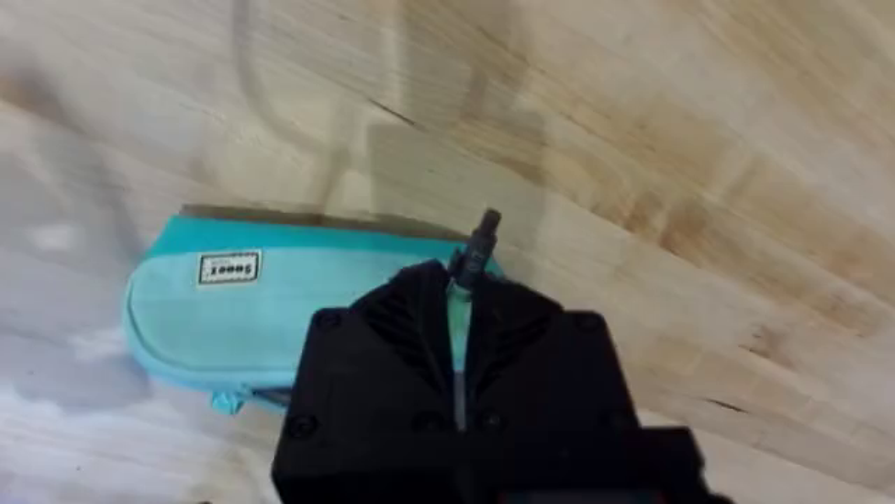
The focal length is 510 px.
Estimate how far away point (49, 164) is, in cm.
29.1
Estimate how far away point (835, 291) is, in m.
0.430
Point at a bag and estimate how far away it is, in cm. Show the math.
Location: (259, 311)
Edges: (282, 407), (297, 225)
Span in the image = √((297 − 282)² + (407 − 225)²) = 183 px
True span ≈ 10.4 cm
Depth = focal length × true span / span in the image = 510 × 10.4 / 183 = 29.0 cm
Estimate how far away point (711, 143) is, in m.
0.347
